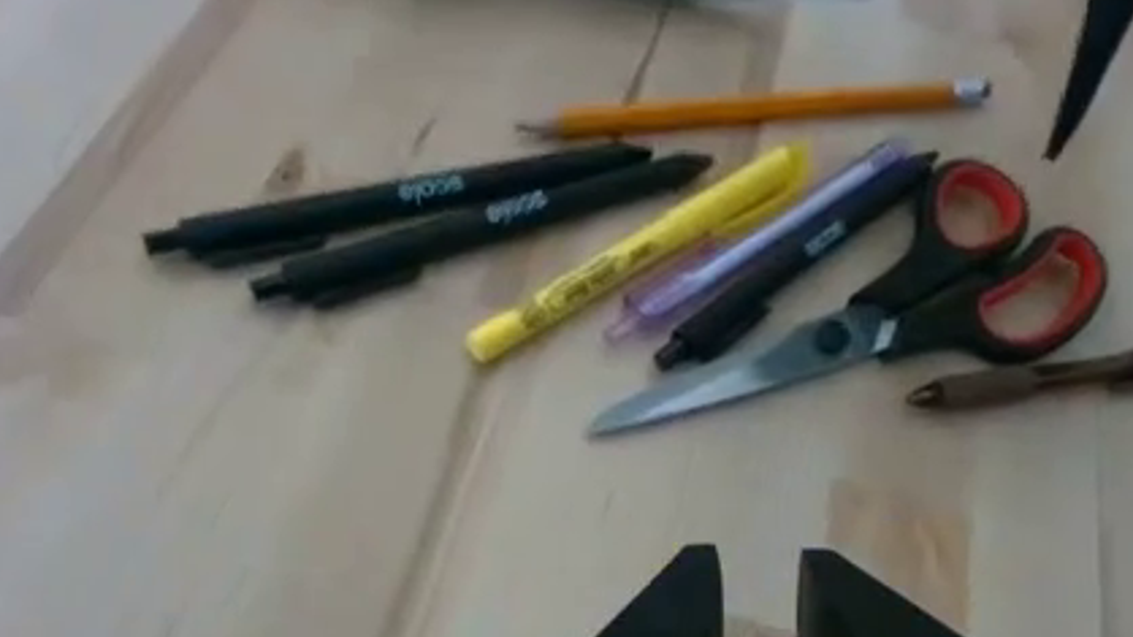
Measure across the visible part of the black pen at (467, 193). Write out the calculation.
Actual span ≈ 14.3 cm
Edge pixels: (149, 252), (644, 161)
Apparent span = √((644 - 149)² + (252 - 161)²) = 503 px
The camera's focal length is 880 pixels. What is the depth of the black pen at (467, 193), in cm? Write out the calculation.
Depth = focal length · actual span / apparent span = 880 · 14.3 / 503 = 25.0 cm
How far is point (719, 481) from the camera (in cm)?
24.2
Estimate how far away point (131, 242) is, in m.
0.23
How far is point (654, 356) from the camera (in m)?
0.25
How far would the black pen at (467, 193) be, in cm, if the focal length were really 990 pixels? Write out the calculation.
Depth = focal length · actual span / apparent span = 990 · 14.3 / 503 = 28.1 cm
